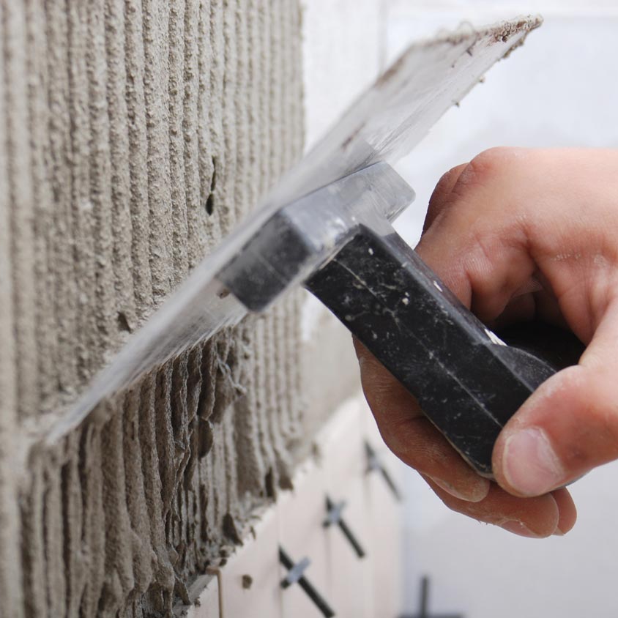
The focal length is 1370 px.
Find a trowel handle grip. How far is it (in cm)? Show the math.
Pixel: (438, 341)
Edge pixels: (334, 258), (519, 405)
Size in the image = sqrt((519 - 334)^2 + (405 - 258)^2) = 236 px
Actual size: about 7.5 cm
Distance from the camera = focal length * actual size / size in the image = 1370 * 7.5 / 236 = 43.5 cm
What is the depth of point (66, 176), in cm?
41.9
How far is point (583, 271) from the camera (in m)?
0.48
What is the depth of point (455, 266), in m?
0.51
